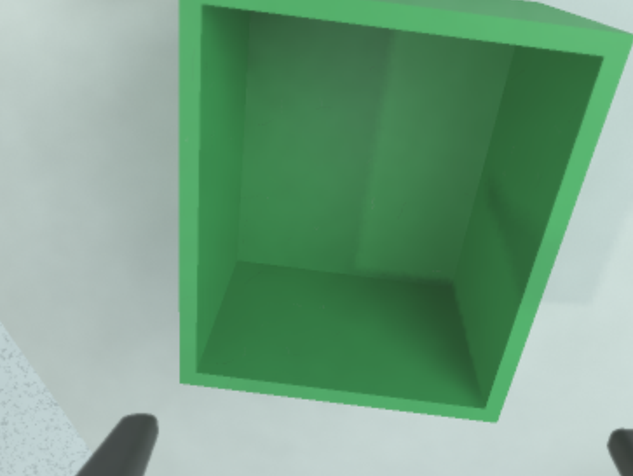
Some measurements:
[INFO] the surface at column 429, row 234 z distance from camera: 0.239 m.
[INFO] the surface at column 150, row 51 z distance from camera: 0.217 m.
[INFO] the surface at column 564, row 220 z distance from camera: 0.153 m.
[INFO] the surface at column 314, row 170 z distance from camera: 0.230 m.
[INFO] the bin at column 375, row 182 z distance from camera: 0.231 m.
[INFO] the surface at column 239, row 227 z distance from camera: 0.242 m.
